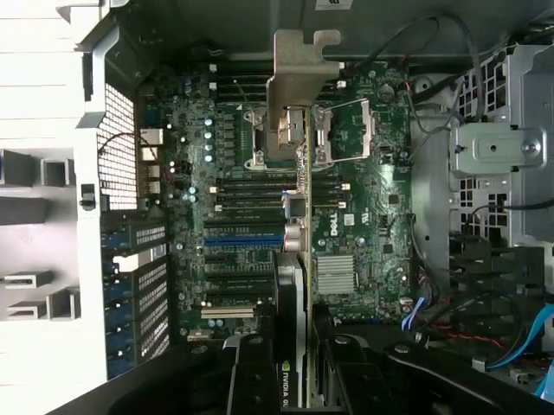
**between the spot at (532,351) and the spot at (13,367) which is further from camera**
The spot at (13,367) is further.

**Distance of the spot at (151,219) from the lens?**
The camera is 35.6 cm from the spot at (151,219).

**Distance, the spot at (177,41) to the spot at (532,351)?**
approx 46.4 cm

